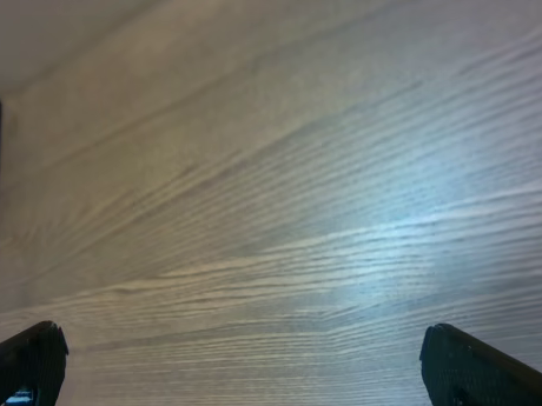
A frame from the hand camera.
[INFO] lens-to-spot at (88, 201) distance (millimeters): 533
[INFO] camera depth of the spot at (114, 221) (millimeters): 509
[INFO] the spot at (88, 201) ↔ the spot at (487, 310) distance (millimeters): 495
